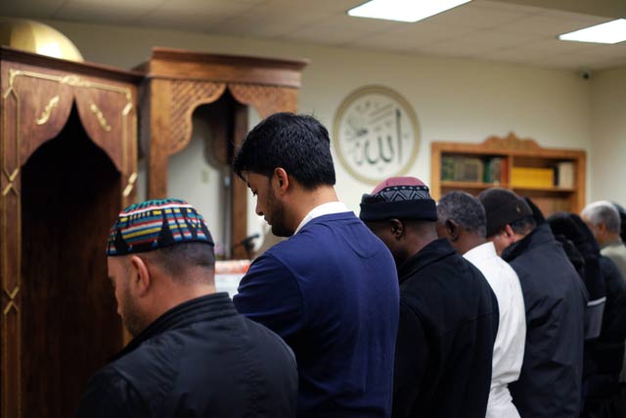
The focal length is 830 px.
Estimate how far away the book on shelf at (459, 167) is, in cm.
760.5
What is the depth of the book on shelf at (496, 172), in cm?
773.0
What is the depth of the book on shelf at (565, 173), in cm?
814.1
